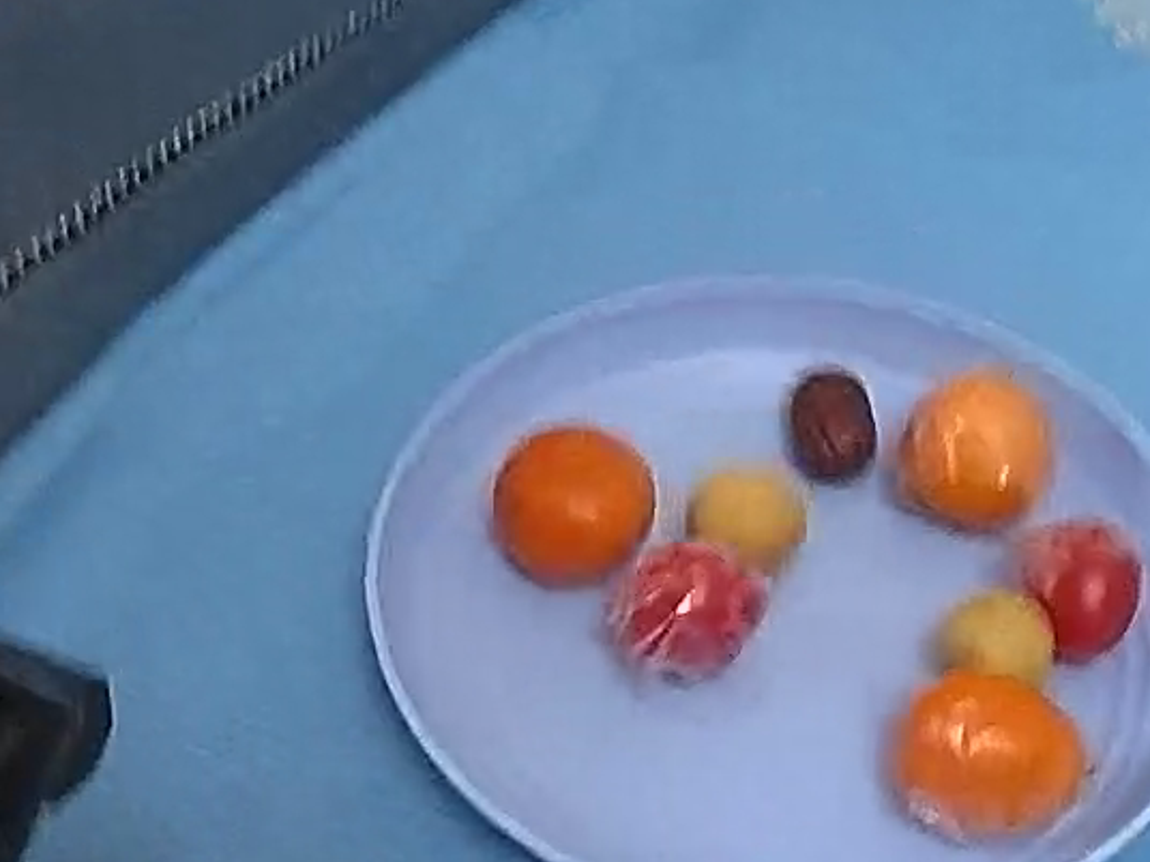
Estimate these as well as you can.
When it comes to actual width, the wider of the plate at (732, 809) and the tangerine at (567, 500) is the plate.
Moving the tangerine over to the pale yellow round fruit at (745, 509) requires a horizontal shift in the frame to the right.
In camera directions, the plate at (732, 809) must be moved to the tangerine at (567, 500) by 3.8 cm to the left, 6.8 cm up and 3.0 cm forward.
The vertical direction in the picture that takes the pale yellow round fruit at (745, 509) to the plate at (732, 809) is down.
